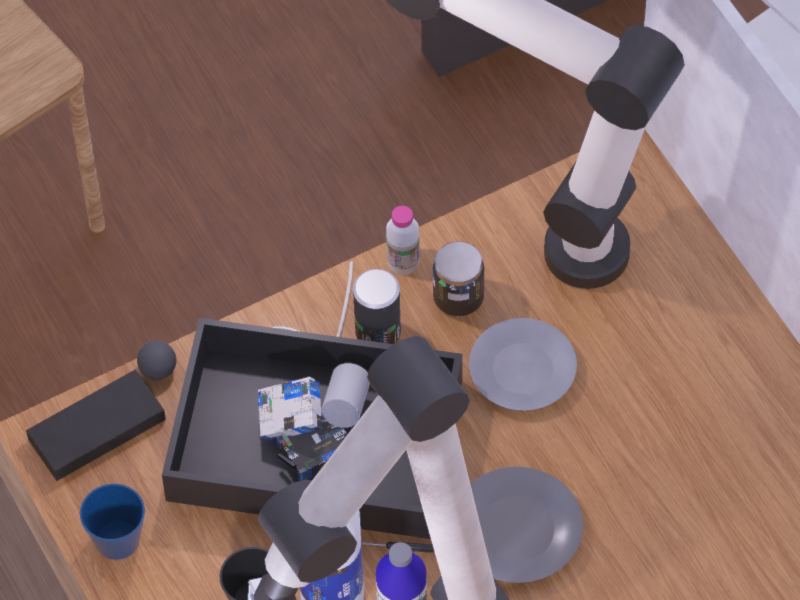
Let me know the depth of the plate at 526,523. (Unit: meters)
Answer:
about 4.59 metres
Could you estimate how far the bottle at 403,241 is from the camera? (Unit: meters)
Answer:
about 4.74 metres
Find the distance between the spot at 70,533 and the camera. (Unit: meters)
Answer:
about 4.60 metres
Please tell me the depth of the spot at 490,80 as seen from the camera. (Unit: meters)
Answer:
about 6.04 metres
Work out how far the cup at 113,519 is from the camera's viewpoint. (Unit: meters)
Answer:
about 4.60 metres
The plate at 526,523 is how far from the bottle at 403,241? (Unit: meters)
Answer:
about 0.46 metres
Would you say the spot at 280,513 or the spot at 93,433 is farther from the camera?
Answer:
the spot at 93,433
